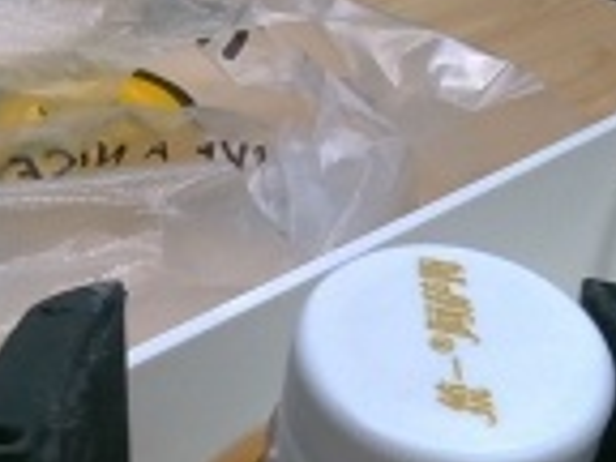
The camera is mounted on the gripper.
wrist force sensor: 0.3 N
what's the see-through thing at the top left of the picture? a clear plastic bag
Which is farther away in this picture, the spot at pixel (545, 301) or the spot at pixel (194, 83)? Tell me briefly. The spot at pixel (194, 83), by depth.
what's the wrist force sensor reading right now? 0.3 N
Please tell me the depth of the white cap @ (451, 361) as seen from the camera. Tell me briefly. I'd estimate 7.9 centimeters.
Quick sanity check: the spot at pixel (224, 74) more than 57 centimeters out from the camera? no
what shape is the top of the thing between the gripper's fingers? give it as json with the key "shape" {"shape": "round"}
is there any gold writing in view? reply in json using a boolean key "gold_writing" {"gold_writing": true}
